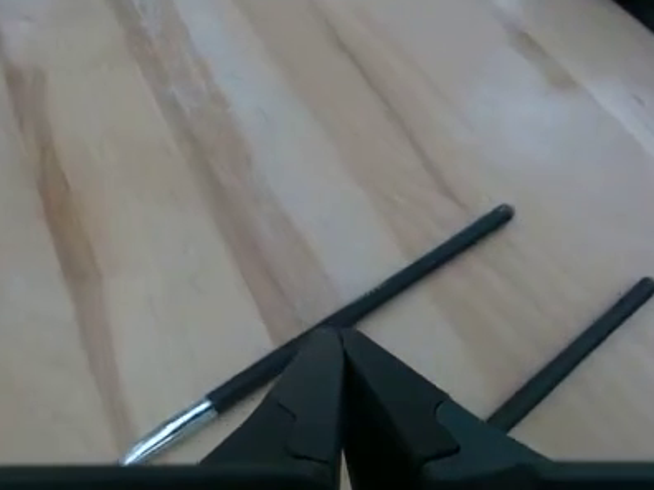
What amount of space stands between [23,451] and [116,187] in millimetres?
82

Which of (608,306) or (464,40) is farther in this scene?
(464,40)

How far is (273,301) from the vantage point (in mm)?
151

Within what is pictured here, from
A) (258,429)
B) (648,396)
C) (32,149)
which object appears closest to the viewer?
(258,429)

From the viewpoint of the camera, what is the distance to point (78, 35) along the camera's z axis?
20.4 centimetres

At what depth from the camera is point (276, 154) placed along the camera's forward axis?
7.01 inches

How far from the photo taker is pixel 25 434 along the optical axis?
12.8 centimetres

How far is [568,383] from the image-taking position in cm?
14.4

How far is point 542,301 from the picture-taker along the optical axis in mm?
156

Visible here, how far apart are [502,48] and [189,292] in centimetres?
15.0

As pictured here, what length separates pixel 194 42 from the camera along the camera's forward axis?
0.205 metres

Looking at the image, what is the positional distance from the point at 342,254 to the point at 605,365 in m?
0.076

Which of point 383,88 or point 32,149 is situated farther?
point 383,88

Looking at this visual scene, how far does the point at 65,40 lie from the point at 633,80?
21.4 centimetres

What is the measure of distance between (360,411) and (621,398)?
3.75 inches

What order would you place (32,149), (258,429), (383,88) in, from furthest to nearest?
(383,88) → (32,149) → (258,429)

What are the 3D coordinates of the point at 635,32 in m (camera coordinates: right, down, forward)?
(0.119, -0.083, 0.218)

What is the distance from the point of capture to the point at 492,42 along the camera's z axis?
21.2cm

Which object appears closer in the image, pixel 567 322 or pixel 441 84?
pixel 567 322

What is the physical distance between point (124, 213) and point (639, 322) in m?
0.153

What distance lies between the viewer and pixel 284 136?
182mm

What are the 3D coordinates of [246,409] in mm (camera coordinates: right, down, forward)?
(-21, 42, 135)

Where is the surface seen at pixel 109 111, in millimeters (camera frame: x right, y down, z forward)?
(-77, -47, 184)
